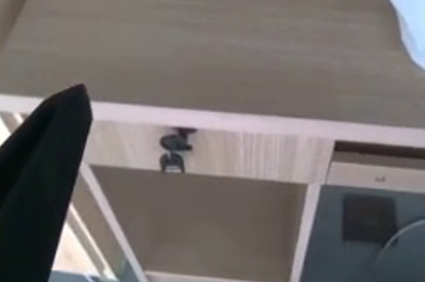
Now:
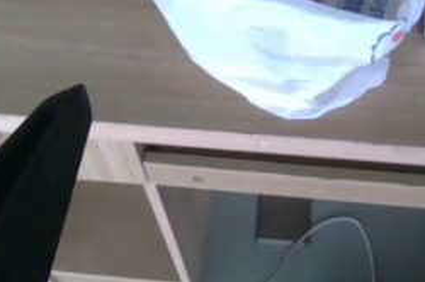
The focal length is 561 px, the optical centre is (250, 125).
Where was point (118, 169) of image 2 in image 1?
[303, 168]
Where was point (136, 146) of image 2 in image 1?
[335, 145]
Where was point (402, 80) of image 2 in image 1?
out of view
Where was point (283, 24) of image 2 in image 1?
out of view
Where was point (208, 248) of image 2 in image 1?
hidden
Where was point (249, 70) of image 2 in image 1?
out of view
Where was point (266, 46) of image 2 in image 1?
out of view
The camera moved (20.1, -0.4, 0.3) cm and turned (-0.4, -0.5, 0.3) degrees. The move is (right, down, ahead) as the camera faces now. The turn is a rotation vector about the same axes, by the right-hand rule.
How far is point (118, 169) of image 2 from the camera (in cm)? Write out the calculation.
In image 1: (303, 168)
Lens distortion: small
Corrected for the turn = (303, 168) rotated by (0.4, 0.5, -0.3) degrees = (308, 164)
Shift in x = 308 − 118 = 190 px
Pixels from centre = 308 − 250 = 58 px
Depth = (focal length × move right − pixels from centre × move ahead) ÷ shift = (561 × 20.1 − 58 × 0.3) ÷ 190 = (11276.1 − 17.4) ÷ 190 = 11258.7 ÷ 190 = 59.3 cm
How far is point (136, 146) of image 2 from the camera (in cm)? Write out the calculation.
In image 1: (335, 145)
Lens distortion: small
Corrected for the turn = (335, 145) rotated by (0.4, 0.5, -0.3) degrees = (340, 141)
Shift in x = 340 − 136 = 204 px
Pixels from centre = 340 − 250 = 90 px
Depth = (focal length × move right − pixels from centre × move ahead) ÷ shift = (561 × 20.1 − 90 × 0.3) ÷ 204 = (11276.1 − 27) ÷ 204 = 11249.1 ÷ 204 = 55.1 cm
